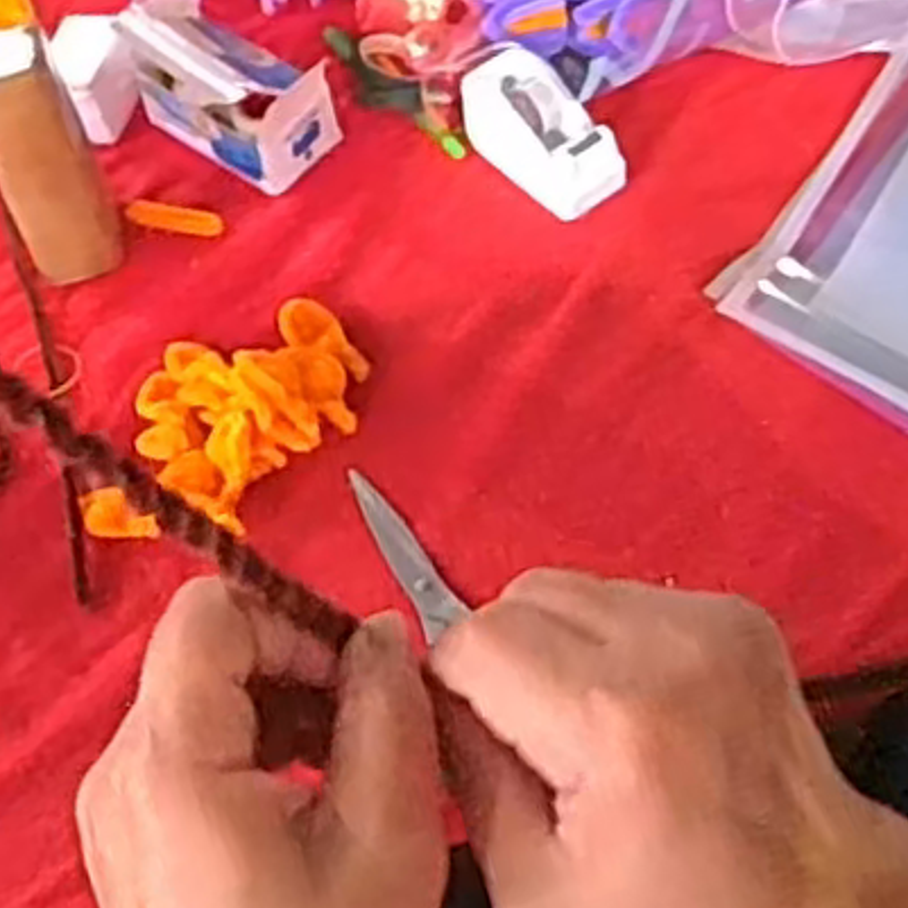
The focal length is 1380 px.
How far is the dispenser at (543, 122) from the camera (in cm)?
80.2
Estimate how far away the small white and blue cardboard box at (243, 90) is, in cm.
79.4
